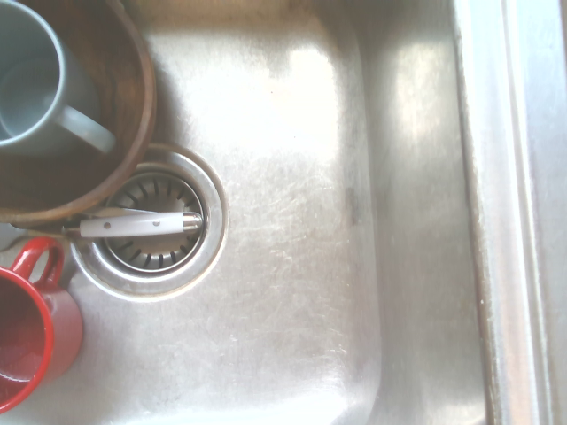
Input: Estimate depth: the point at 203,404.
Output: 40.0 cm
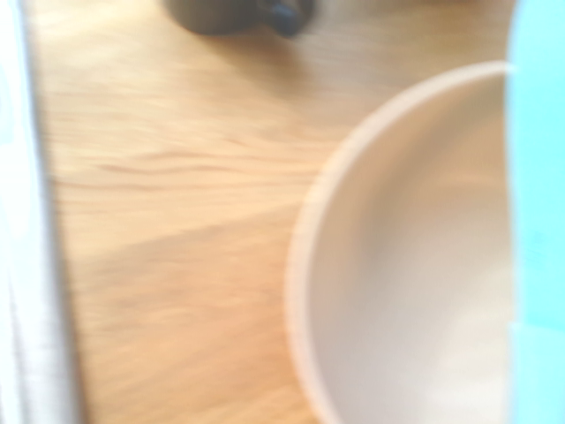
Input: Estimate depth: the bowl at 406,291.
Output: 27.9 cm
